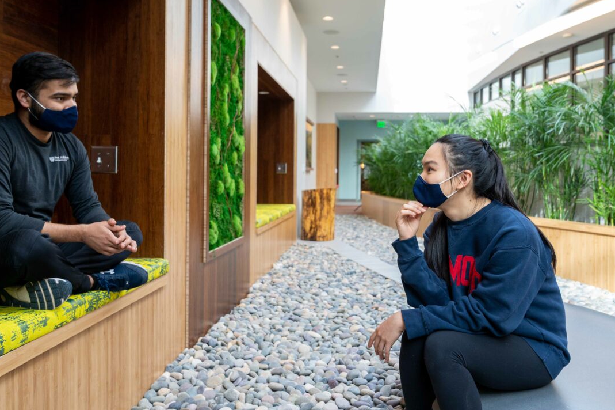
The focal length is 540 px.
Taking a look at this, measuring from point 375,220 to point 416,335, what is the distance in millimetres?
9754

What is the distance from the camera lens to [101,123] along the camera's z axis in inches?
102

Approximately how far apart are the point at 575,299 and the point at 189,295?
297cm

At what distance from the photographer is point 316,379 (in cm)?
255

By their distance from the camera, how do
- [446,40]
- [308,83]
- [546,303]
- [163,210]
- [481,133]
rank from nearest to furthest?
[546,303], [163,210], [481,133], [308,83], [446,40]

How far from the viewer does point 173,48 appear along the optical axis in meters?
2.65

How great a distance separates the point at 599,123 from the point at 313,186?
22.1 ft

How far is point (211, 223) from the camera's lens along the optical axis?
3.24 meters

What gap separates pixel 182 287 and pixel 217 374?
0.51 m

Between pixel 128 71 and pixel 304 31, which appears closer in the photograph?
pixel 128 71

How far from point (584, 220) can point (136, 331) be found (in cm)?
486

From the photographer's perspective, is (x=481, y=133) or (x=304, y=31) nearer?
(x=481, y=133)

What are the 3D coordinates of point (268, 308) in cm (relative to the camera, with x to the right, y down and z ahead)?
(-27, 74, 385)

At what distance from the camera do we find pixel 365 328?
10.9 feet

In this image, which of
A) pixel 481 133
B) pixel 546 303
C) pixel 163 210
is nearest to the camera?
pixel 546 303

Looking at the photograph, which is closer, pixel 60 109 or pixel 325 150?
pixel 60 109

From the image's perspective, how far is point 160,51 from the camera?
2.53 m

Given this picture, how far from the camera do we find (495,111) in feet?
22.1

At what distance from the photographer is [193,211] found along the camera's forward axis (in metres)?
2.95

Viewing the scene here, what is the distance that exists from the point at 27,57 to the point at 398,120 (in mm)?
16980

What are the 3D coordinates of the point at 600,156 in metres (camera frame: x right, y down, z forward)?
(2.65, -0.44, 4.83)

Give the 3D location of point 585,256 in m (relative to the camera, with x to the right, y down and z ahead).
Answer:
(2.42, 0.45, 4.65)

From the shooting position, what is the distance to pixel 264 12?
5244 millimetres
